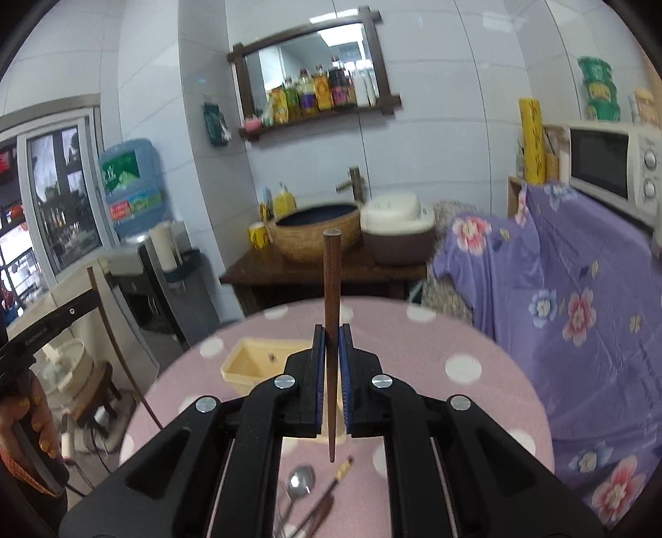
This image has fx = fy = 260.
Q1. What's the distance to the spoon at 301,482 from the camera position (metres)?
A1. 0.252 m

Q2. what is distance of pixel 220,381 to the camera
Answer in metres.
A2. 0.465 m

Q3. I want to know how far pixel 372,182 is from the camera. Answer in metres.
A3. 1.136 m

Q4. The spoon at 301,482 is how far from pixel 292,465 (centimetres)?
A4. 4.1 cm

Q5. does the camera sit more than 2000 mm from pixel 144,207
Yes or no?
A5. no

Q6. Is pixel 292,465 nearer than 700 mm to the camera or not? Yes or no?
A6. yes

